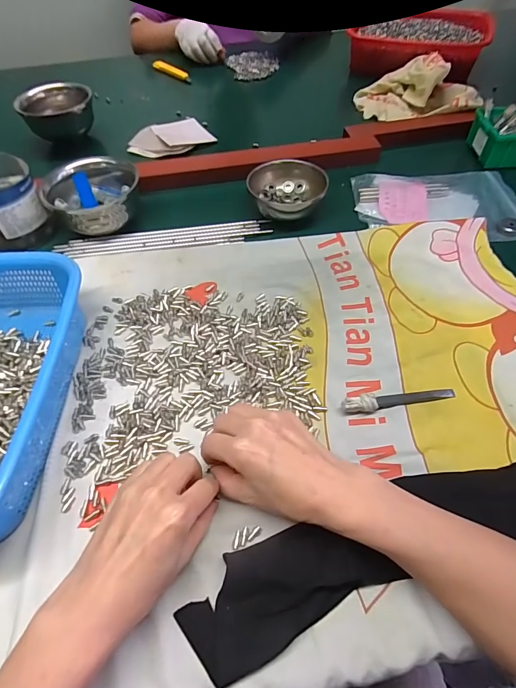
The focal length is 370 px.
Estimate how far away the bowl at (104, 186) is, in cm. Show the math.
Edges: (39, 194), (135, 194)
True span parallel to the image plane ≈ 13.3 cm
Apparent span = 135 − 39 = 96 px
Distance = focal length × true span ÷ apparent span = 370 × 13.3 ÷ 96 = 51.3 cm
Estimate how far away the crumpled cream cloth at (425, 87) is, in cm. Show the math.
Edges: (355, 108), (475, 88)
True span parallel to the image plane ≈ 22.4 cm
Apparent span = √((475 − 355)² + (108 − 88)²) = 122 px
Distance = focal length × true span ÷ apparent span = 370 × 22.4 ÷ 122 = 67.9 cm
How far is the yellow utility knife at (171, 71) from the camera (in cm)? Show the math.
Edges: (152, 62), (191, 79)
True span parallel to the image plane ≈ 9.3 cm
Apparent span = √((191 − 152)² + (79 − 62)²) = 43 px
Distance = focal length × true span ÷ apparent span = 370 × 9.3 ÷ 43 = 80.0 cm
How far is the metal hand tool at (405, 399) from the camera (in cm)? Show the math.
Edges: (341, 403), (453, 397)
True span parallel to the image plane ≈ 10.4 cm
Apparent span = √((453 − 341)² + (403 − 397)²) = 112 px
Distance = focal length × true span ÷ apparent span = 370 × 10.4 ÷ 112 = 34.4 cm
